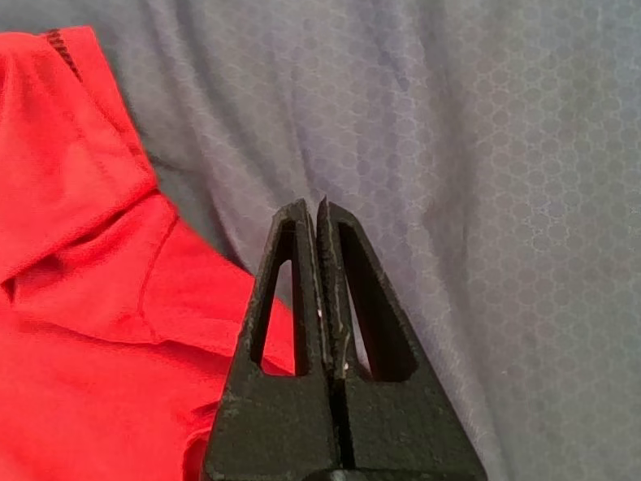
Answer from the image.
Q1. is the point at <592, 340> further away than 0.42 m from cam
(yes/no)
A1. No.

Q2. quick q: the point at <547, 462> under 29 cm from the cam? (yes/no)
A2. Yes.

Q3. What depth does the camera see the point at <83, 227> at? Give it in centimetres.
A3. Along the camera's viewing axis, the point at <83, 227> is 21.1 cm out.

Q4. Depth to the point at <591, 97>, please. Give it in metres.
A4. The distance between the lens and the point at <591, 97> is 0.215 m.

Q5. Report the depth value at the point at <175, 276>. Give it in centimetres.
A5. Seen from the camera, the point at <175, 276> lies at a depth of 21.4 cm.

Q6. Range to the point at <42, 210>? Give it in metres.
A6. In this image, the depth of the point at <42, 210> is roughly 0.213 m.

